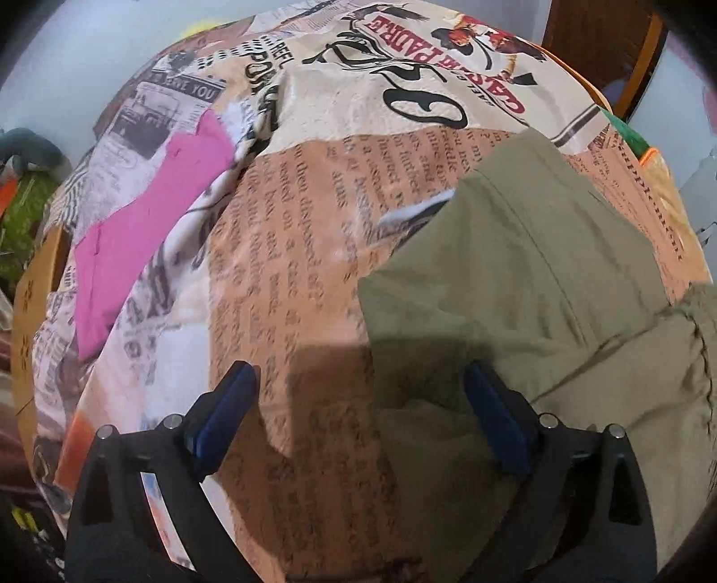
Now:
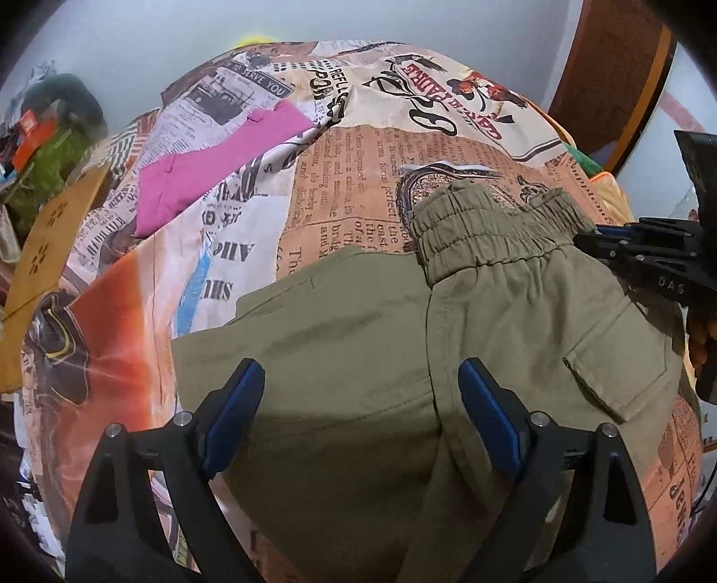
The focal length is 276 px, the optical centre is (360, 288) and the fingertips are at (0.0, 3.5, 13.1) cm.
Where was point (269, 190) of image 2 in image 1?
[183, 311]
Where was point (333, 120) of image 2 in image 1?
[261, 140]
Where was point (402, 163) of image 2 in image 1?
[382, 210]
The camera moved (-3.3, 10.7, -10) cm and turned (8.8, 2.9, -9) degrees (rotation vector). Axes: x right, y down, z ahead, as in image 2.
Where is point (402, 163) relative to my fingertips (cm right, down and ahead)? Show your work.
Same point in image 1: (382, 210)
Lens distortion: too large to triangulate
Depth ≈ 25.2 cm
Right of the camera ≈ 4.2 cm
Down from the camera ≈ -12.5 cm
Offset = (right, down, depth) - fingertips = (4.2, -12.5, 25.2) - (0.0, 3.5, 13.1) = (4.2, -16.0, 12.1) cm
Would the fingertips close on that exact spot? no
